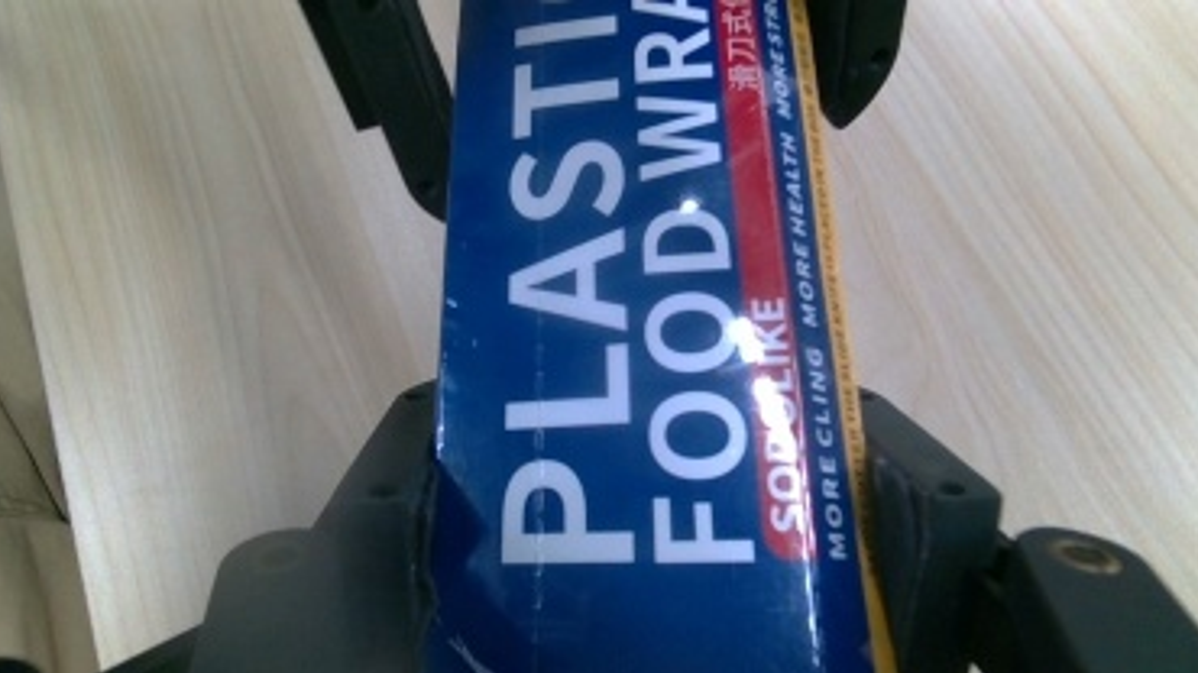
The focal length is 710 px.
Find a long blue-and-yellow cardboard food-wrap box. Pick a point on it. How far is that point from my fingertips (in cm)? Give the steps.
Where the fingertips would meet: at (624, 428), depth ≈ 11.2 cm
Long blue-and-yellow cardboard food-wrap box: at (652, 645), depth ≈ 6.9 cm
Forward = object depth - fingertip depth = 6.9 - 11.2 = -4.3 cm
Right of the fingertips ≈ -0.1 cm
Down from the fingertips ≈ 1.9 cm
Straight-line distance = √(forward² + right² + down²) = √((-4.3)² + (-0.1)² + 1.9²) = 4.7 cm
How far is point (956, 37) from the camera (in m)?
0.257
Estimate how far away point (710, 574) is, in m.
0.070
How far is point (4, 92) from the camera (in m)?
0.248
